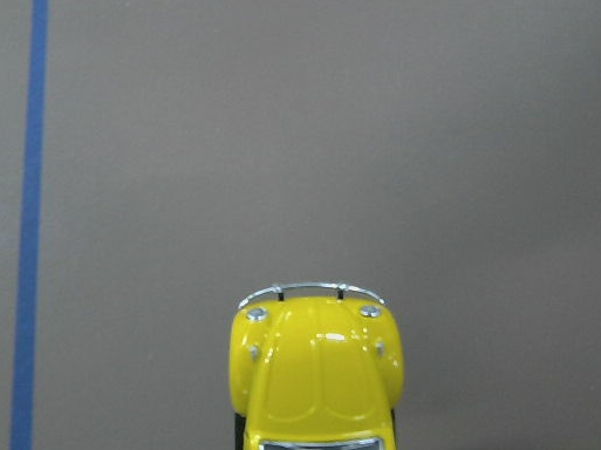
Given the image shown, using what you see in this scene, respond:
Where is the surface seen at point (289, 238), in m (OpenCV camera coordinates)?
(-0.005, 0.007, 0.275)

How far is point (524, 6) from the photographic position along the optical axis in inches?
12.74

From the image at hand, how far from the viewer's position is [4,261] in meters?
0.27

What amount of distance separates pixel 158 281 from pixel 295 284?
0.07 metres

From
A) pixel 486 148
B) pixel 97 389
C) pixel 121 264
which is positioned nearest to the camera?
pixel 97 389

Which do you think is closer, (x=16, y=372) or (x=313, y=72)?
(x=16, y=372)

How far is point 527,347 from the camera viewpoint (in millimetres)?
254

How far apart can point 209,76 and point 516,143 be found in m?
0.17

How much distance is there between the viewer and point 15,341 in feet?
0.84

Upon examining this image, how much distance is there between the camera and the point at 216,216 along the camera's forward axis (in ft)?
0.92

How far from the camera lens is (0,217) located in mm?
280

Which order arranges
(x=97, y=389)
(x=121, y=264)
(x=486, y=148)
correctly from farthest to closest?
(x=486, y=148) → (x=121, y=264) → (x=97, y=389)

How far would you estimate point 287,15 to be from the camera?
325 mm

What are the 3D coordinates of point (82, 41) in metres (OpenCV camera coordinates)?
(-0.132, -0.111, 0.321)

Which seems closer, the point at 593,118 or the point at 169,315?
the point at 169,315

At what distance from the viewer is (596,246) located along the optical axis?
270mm

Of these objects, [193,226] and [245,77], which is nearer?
[193,226]

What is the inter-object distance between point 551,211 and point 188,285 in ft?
0.61

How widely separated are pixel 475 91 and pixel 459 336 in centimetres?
13.6

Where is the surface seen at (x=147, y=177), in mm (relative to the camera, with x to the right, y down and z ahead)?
(-82, -25, 288)

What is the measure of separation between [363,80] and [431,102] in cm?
4.0

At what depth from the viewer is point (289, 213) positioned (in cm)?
27.9

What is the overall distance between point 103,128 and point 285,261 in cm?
12.9
